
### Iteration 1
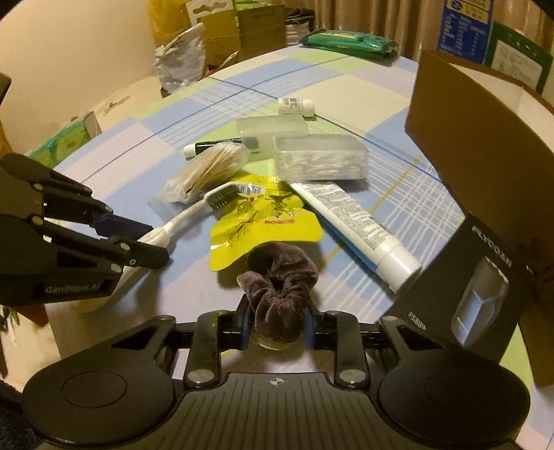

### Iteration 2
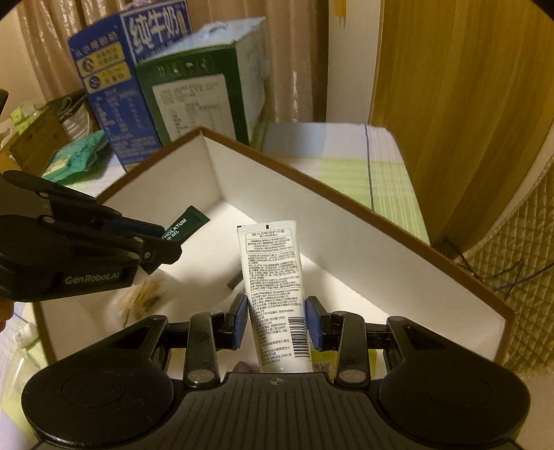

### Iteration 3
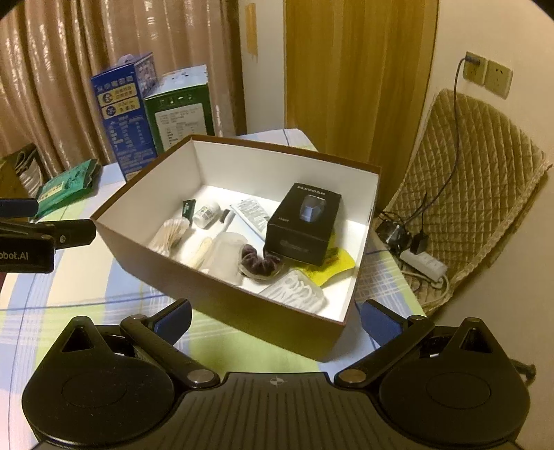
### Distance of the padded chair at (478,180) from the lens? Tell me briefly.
It's about 52.0 cm away.

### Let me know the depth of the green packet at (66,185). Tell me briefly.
Estimated at 47.4 cm.

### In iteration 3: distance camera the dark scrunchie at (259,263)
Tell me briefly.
That's 33.4 cm.

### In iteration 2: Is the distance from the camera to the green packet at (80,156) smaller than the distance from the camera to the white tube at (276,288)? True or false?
false

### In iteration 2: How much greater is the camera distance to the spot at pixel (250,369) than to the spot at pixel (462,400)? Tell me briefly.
Just about 17.4 cm.

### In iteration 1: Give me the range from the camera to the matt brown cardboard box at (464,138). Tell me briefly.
Approximately 18.4 cm.

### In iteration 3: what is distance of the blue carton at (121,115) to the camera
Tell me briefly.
Roughly 38.2 cm.

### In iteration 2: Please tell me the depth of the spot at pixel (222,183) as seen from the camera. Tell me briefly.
Estimated at 31.4 cm.

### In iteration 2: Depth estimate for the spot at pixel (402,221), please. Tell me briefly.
Maybe 30.5 cm.

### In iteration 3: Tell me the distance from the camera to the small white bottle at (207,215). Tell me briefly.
Close to 41.6 cm.

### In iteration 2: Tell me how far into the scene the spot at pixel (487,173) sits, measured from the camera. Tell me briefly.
The spot at pixel (487,173) sits about 47.4 cm away.

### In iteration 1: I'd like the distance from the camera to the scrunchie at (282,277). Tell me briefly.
I'd say 13.2 cm.

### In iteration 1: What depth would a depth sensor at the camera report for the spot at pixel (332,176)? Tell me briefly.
That's 22.1 cm.

